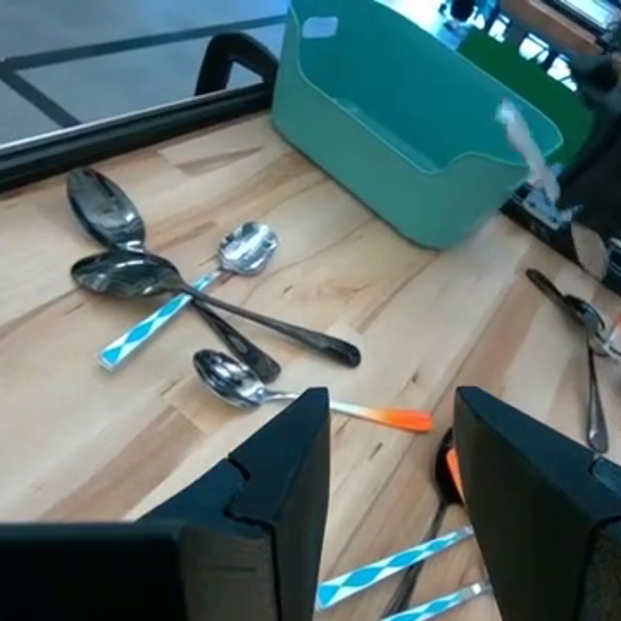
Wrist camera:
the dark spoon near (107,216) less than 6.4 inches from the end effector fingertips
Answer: nope
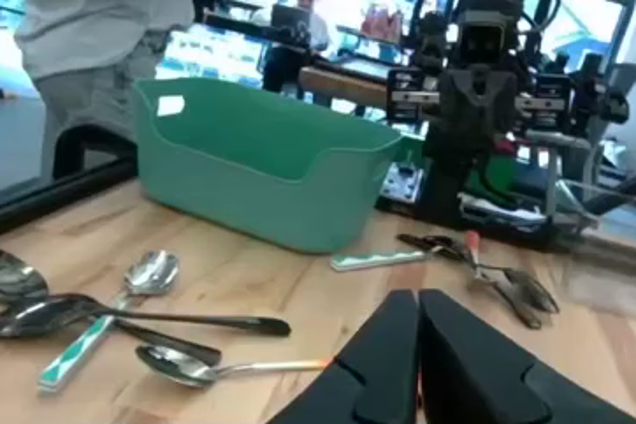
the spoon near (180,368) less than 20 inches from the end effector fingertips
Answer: yep
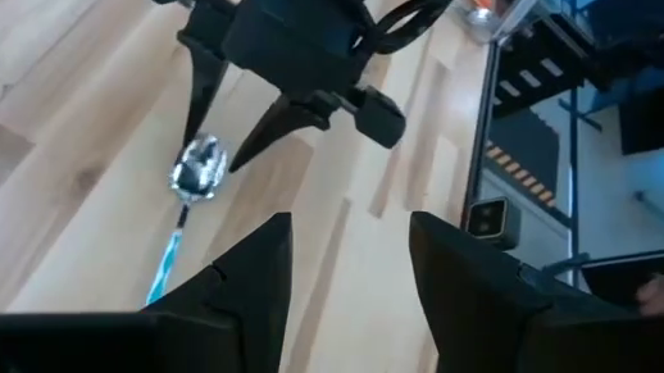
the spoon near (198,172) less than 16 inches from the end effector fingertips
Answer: yep
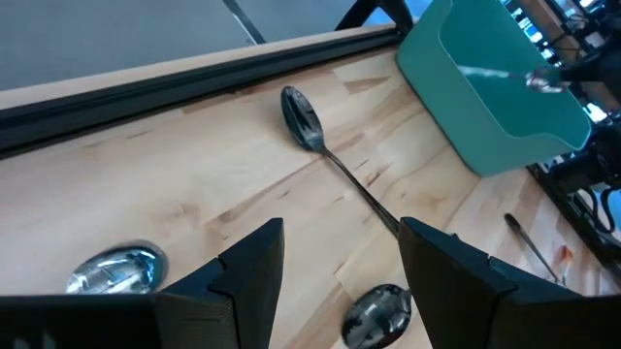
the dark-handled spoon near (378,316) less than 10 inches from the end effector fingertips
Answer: yep
